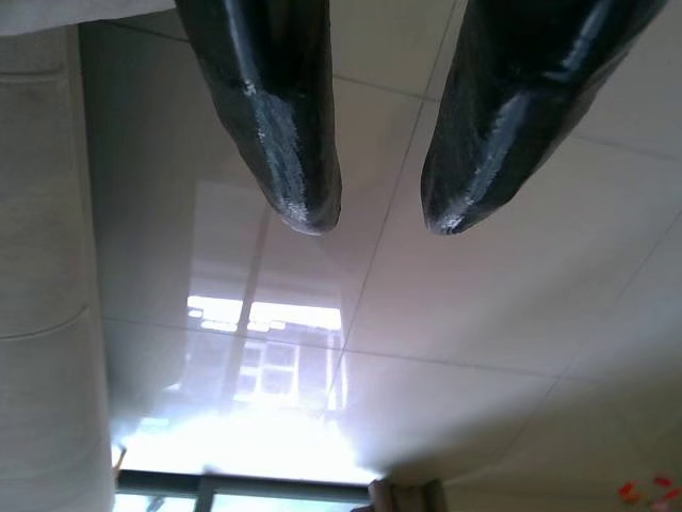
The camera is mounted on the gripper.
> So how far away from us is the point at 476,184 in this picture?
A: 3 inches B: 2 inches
A
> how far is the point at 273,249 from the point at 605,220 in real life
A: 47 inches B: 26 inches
B
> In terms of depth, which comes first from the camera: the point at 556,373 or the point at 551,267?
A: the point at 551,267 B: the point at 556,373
A
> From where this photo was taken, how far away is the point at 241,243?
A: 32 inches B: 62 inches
A
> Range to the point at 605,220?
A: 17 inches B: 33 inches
B
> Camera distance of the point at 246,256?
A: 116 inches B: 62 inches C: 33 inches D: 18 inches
C
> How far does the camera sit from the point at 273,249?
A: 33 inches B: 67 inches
A
